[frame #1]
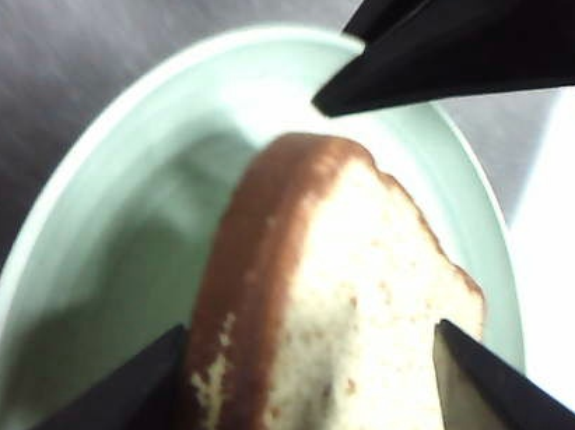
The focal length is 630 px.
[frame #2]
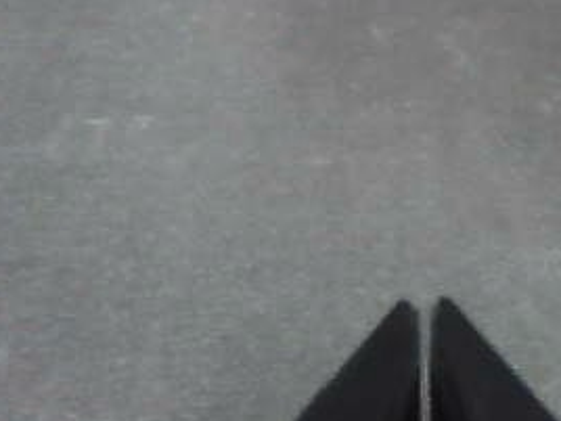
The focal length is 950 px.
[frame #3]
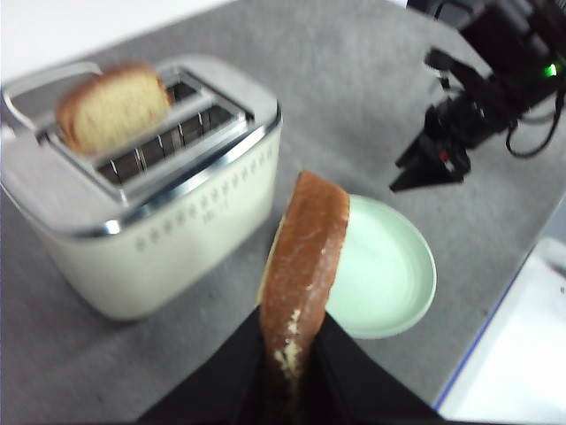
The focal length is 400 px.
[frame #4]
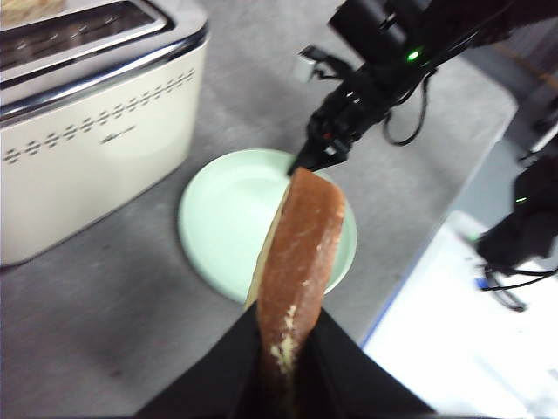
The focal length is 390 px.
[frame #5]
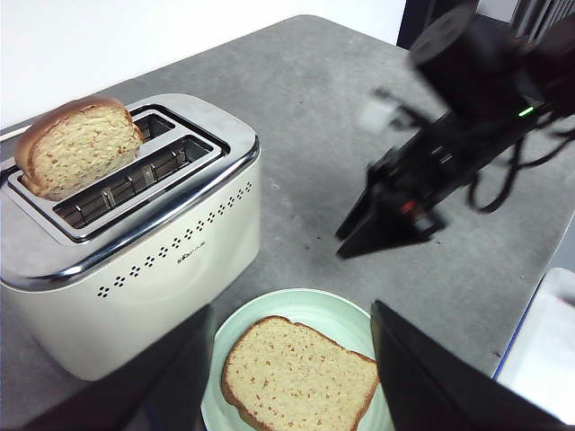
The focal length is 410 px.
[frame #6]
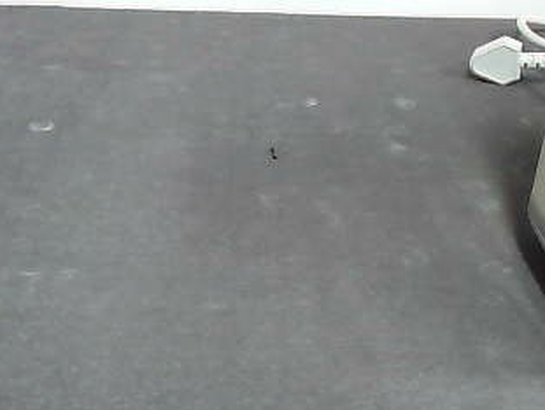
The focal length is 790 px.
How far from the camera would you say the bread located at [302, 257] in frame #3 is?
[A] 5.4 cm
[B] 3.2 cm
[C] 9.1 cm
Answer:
C
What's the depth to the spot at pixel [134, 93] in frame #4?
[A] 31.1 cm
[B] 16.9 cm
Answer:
A
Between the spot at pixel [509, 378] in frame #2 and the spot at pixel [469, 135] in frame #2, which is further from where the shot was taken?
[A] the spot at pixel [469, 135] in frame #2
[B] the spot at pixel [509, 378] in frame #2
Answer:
A
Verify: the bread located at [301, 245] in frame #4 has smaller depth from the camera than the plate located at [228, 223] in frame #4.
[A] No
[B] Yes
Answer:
B
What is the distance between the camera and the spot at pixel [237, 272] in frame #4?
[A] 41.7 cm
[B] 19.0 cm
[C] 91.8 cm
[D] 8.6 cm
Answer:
A
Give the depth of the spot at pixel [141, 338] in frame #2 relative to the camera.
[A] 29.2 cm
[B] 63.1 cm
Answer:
A
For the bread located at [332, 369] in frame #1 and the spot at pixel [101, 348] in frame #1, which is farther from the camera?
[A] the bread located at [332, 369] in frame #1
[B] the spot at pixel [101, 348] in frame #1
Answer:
B
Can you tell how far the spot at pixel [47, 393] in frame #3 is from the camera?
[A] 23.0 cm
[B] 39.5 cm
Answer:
B
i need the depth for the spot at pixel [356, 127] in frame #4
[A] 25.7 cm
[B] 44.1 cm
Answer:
B
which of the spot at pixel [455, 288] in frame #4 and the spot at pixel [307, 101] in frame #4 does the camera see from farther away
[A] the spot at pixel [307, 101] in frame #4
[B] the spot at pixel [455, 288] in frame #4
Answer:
A
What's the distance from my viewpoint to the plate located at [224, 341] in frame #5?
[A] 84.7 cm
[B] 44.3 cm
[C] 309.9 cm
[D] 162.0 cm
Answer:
B
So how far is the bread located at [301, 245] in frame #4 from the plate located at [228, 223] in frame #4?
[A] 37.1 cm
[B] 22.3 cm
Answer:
A
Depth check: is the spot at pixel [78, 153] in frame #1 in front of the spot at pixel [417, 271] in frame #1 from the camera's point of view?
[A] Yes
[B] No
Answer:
A
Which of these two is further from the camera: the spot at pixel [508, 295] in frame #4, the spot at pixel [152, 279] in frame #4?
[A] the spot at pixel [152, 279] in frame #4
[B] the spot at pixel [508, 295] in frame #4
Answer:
B
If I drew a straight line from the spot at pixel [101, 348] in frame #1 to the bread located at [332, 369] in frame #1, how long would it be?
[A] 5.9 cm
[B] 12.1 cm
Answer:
A
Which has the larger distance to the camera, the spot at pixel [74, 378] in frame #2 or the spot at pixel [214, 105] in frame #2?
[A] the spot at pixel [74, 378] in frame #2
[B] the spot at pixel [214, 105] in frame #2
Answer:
B
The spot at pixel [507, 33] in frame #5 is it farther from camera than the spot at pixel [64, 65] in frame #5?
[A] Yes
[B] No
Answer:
B
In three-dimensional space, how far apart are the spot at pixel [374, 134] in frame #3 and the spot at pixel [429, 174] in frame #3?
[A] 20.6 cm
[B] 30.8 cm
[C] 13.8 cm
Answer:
A
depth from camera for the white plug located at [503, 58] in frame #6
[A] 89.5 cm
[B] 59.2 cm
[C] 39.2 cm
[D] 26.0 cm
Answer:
B
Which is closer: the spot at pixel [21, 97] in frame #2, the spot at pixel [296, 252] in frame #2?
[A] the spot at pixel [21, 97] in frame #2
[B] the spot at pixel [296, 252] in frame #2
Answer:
B
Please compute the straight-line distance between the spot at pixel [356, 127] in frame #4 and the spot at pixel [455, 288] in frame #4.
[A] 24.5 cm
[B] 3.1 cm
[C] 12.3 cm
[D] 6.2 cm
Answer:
A
